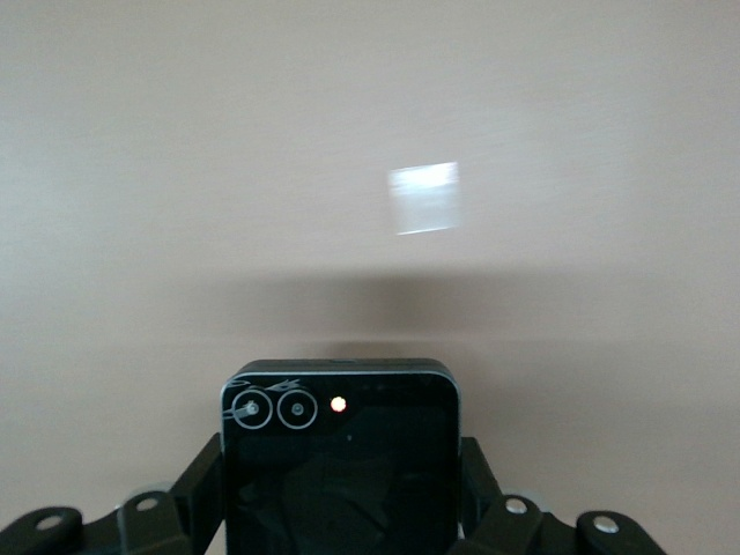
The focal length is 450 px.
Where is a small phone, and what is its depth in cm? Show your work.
Location: (340, 448)
Edges: (223, 456), (459, 456)
Apparent span = 459 - 223 = 236 px
True span ≈ 7.0 cm
Depth = focal length * true span / apparent span = 450 * 7.0 / 236 = 13.3 cm
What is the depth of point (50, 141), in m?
0.219
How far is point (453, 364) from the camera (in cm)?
21.4
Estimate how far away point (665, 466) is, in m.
0.211
